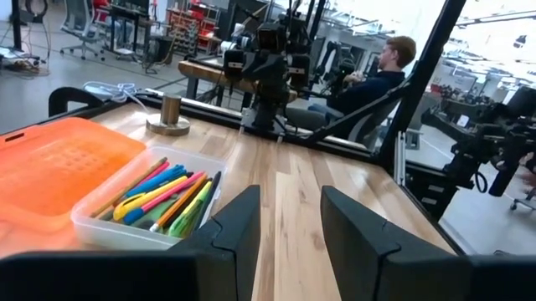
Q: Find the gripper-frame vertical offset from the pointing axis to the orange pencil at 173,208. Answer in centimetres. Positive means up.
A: -13.0
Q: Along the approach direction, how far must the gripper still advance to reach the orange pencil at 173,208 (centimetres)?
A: 20.4
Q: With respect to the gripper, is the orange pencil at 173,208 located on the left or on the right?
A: left
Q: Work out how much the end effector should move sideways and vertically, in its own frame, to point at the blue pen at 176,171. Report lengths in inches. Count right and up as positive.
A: (-6.3, -4.7)
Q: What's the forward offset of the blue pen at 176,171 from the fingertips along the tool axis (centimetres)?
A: 29.8
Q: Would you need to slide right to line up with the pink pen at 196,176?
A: No.
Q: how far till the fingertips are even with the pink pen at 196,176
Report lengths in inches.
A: 12.0
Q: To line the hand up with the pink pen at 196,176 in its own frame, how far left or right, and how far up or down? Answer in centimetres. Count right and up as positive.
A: (-13.1, -13.1)
